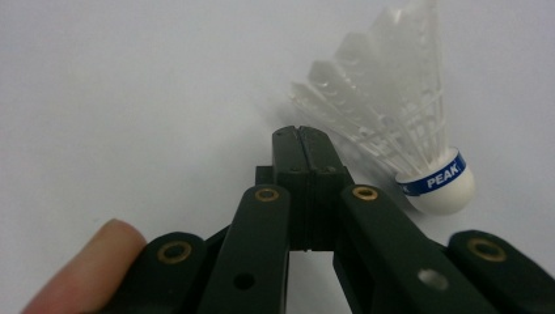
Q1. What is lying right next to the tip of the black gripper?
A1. A white shuttlecock is lying next to the gripper's tip.

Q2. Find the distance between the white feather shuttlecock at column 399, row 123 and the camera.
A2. The camera's distance to the white feather shuttlecock at column 399, row 123 comes out to 110 millimetres.

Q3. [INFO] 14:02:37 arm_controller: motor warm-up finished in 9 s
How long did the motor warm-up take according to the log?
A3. The motor warm-up took 9 s.

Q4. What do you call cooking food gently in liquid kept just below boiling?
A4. Simmering

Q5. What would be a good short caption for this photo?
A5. Gripper beside a shuttlecock

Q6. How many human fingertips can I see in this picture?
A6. There is one human fingertip in view.

